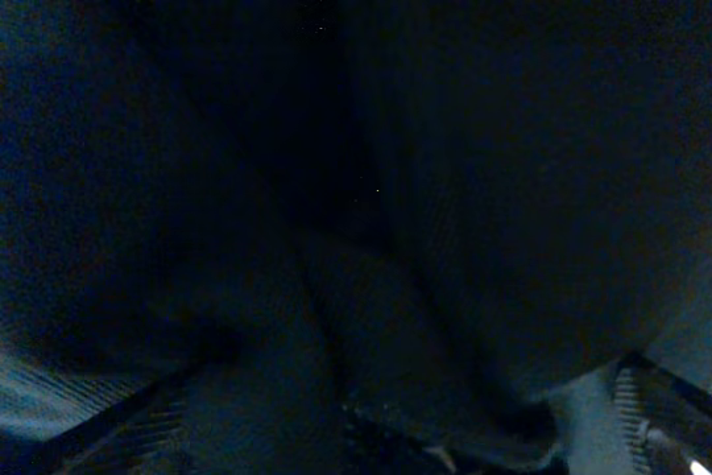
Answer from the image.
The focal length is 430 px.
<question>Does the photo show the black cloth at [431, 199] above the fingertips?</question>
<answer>Yes.</answer>
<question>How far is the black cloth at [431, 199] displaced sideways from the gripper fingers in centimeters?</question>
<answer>0.3 cm right.</answer>
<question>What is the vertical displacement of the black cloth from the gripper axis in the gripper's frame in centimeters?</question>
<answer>4.3 cm up.</answer>
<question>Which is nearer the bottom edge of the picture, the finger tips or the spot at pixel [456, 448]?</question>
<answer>The spot at pixel [456, 448].</answer>
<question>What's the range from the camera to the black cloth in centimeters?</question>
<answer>8.3 cm.</answer>
